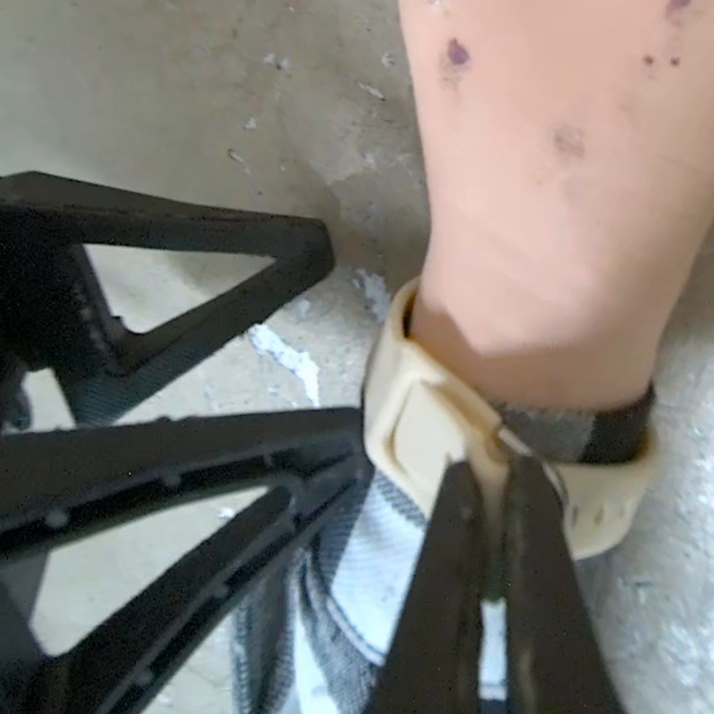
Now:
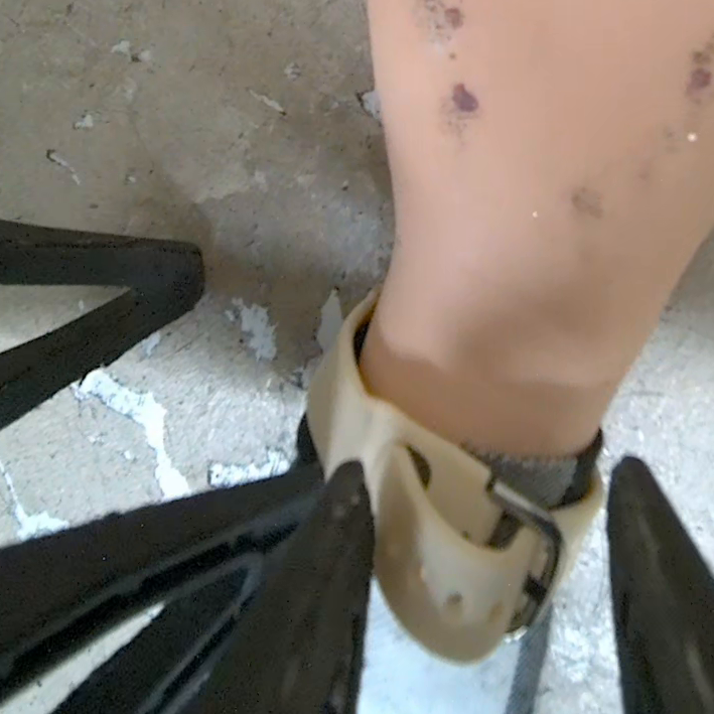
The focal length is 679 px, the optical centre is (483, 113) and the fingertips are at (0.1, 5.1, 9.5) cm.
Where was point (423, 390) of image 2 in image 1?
[446, 336]
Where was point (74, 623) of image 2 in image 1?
[117, 495]
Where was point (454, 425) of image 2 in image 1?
[471, 369]
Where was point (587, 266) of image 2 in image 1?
[575, 207]
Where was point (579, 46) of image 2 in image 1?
out of view
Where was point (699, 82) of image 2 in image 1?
[679, 1]
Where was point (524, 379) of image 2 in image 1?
[532, 327]
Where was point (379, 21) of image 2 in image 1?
out of view
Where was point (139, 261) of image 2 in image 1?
[274, 232]
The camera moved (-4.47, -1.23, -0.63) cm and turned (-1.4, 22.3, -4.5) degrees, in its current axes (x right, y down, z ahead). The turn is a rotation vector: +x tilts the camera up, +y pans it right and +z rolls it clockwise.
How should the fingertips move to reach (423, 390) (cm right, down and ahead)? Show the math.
Match in image 1: (446, 336)
Lens distortion: small
Corrected for the turn = (446, 336) rotated by (1.4, -22.3, 4.5) degrees = (142, 326)
Parallax in x = 142 - 423 = -281 px
Pixels from centre = 142 - 483 = -341 px
Depth = (focal length * move right - pixels from centre * move ahead) / parallax = (679 * (-4.47) - (-341) * (-0.63)) / (-281) = (-3035.13 - 214.83) / (-281) = -3249.96 / (-281) = 11.6 cm
Right of the camera ~ -1.0 cm
Down from the camera ~ 4.4 cm
Offset = (right, down, depth) - fingertips = (-1.0, 4.4, 11.6) - (0.1, 5.1, 9.5) = (-1.1, -0.7, 2.1) cm
If I closed now, would that point be between the fingertips? no
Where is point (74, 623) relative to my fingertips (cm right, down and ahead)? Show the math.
Match in image 1: (117, 495)
Lens distortion: small
Corrected for the turn = (117, 495) rotated by (1.4, -22.3, 4.5) degrees = (-379, 565)
Parallax in x = -379 - 74 = -453 px
Pixels from centre = -379 - 483 = -862 px
Depth = (focal length * move right - pixels from centre * move ahead) / parallax = (679 * (-4.47) - (-862) * (-0.63)) / (-453) = (-3035.13 - 543.06) / (-453) = -3578.19 / (-453) = 7.9 cm
Right of the camera ~ -4.8 cm
Down from the camera ~ 5.6 cm
Offset = (right, down, depth) - fingertips = (-4.8, 5.6, 7.9) - (0.1, 5.1, 9.5) = (-4.9, 0.5, -1.6) cm
If I closed now, would that point be between the fingertips? maybe
